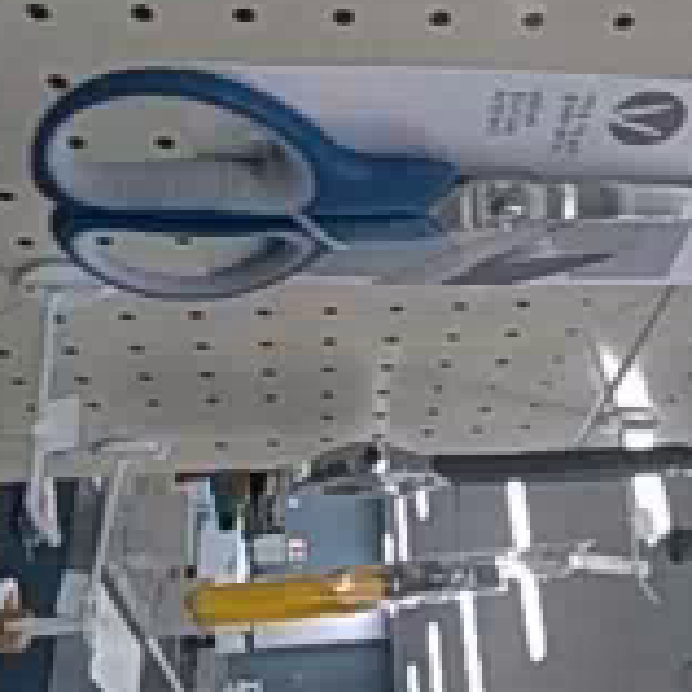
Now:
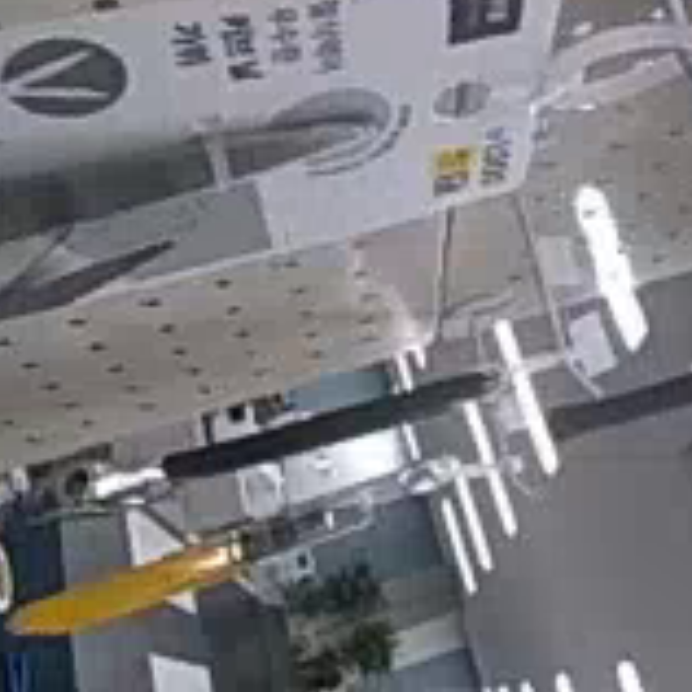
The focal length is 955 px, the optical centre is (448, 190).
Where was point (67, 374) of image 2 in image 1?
[286, 391]
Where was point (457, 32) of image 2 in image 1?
out of view
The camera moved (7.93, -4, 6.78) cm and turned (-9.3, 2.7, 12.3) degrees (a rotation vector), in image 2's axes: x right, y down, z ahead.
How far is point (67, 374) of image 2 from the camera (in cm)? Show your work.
Same point in image 1: (286, 391)
Lens distortion: small
With the camera's turn undone = (286, 391) rotated by (9.3, -2.7, -12.3) degrees = (273, 269)
Disparity in x = 273 - 67 = 206 px
Pixels from centre = 273 - 448 = -175 px
Depth = (focal length * move right - pixels from centre * move ahead) / disparity = (955 * 7.93 - (-175) * 6.78) / 206 = (7573.15 - (-1186.5)) / 206 = 8759.65 / 206 = 42.5 cm
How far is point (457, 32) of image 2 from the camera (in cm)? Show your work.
Same point in image 1: out of view, so can't triangulate
Depth ~ 14.8 cm
